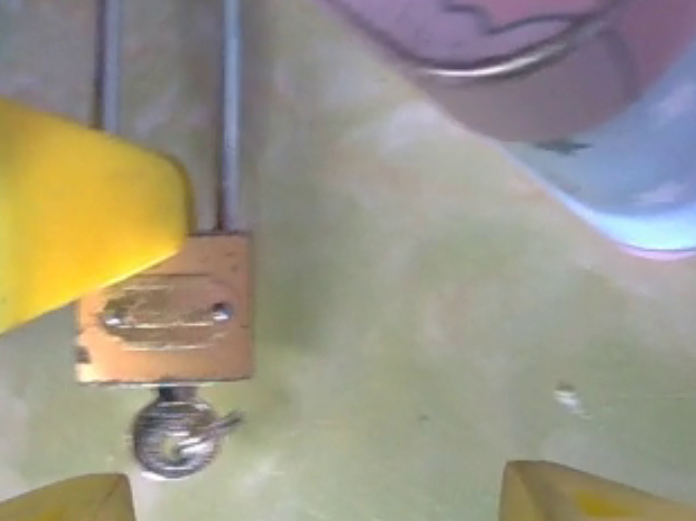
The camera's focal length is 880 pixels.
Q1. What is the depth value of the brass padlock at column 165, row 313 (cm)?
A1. Approximately 14.5 cm

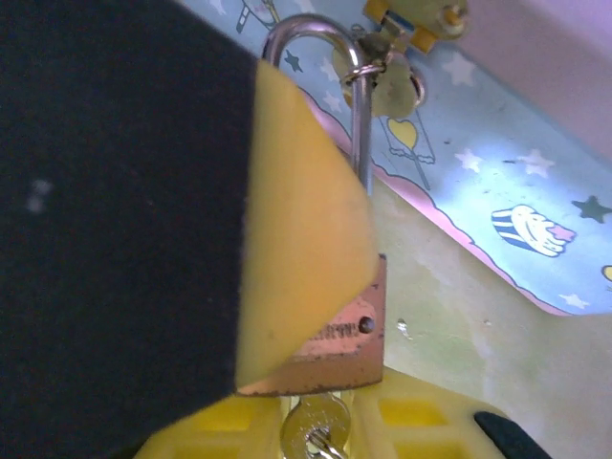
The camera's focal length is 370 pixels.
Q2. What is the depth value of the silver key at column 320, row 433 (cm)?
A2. Approximately 7.3 cm

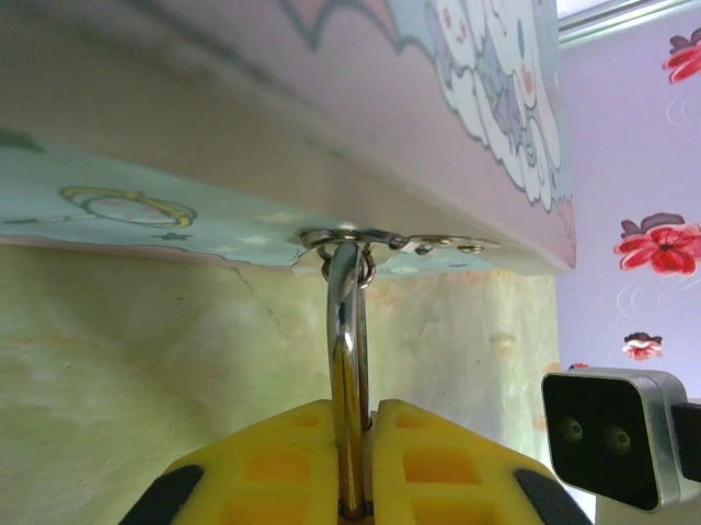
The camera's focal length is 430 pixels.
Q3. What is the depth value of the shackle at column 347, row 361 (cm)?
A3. Approximately 7.7 cm

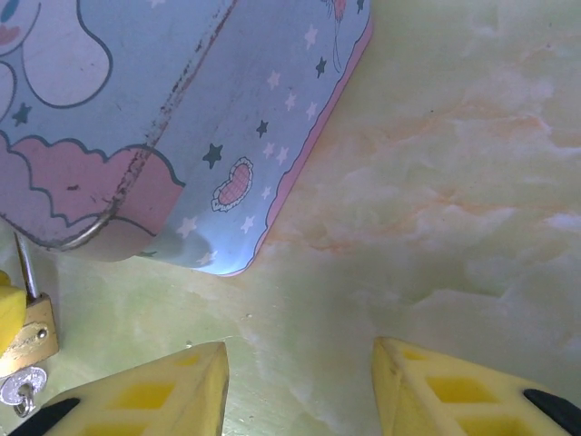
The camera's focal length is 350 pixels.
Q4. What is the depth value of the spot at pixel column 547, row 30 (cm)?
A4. Approximately 12.5 cm

